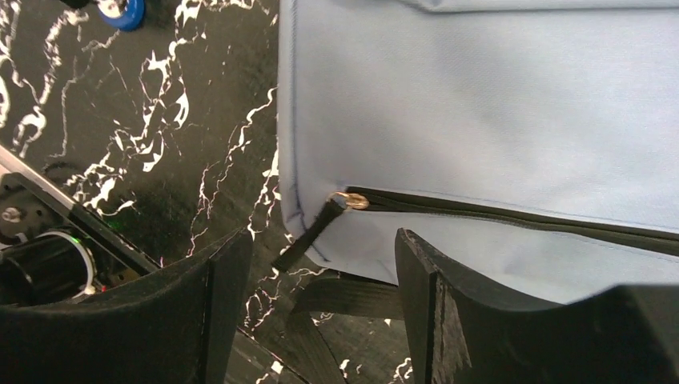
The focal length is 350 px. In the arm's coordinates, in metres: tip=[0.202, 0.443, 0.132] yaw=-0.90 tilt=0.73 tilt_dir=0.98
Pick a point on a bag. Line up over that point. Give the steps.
Bag: at (480, 112)
Spot straight below the gripper: (339, 219)
Error right in the picture ≈ 0.064 m
Error up in the picture ≈ 0.051 m
Picture right, in the arm's axes = (cos(yaw), sin(yaw)) = (cos(-0.90), sin(-0.90)) = (0.622, -0.783)
Picture up, in the arm's axes = (-sin(yaw), cos(yaw)) = (0.783, 0.622)
Move = error right × picture right + error up × picture up = 0.064 × (0.622, -0.783) + 0.051 × (0.783, 0.622) = (0.080, -0.018) m
New position = tip + move = (0.202, 0.443) + (0.080, -0.018) = (0.282, 0.425) m
Distance to move = √(0.080² + (-0.018)²) = 0.082 m
Already lined up (within 0.02 m)? 0.082 ≥ 0.02, so no
